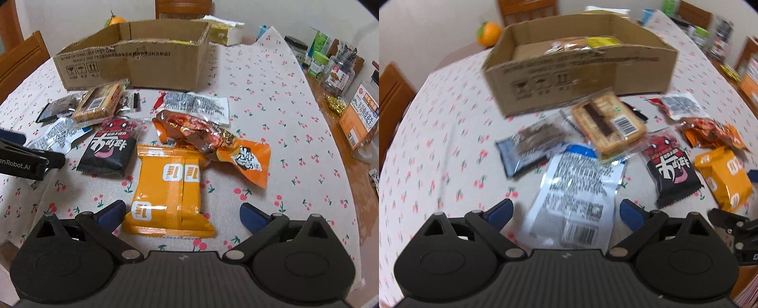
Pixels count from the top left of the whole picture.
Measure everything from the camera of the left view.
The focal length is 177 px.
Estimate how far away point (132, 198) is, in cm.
15.6
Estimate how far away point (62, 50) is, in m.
0.217
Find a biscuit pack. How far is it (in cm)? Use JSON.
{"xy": [99, 104], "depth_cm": 18.9}
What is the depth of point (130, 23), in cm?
34.5
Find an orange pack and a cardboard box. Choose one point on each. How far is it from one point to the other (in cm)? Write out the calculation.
Orange pack: at (168, 189), depth ~ 13.2 cm
Cardboard box: at (133, 64), depth ~ 21.6 cm
Difference across the image ~ 17.1 cm
Depth difference = 21.6 - 13.2 = 8.4 cm
Distance = sqrt(difference across the image**2 + depth difference**2) = sqrt(17.1**2 + 8.4**2) = 19.1 cm
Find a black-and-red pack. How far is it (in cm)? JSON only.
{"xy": [109, 147], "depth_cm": 16.7}
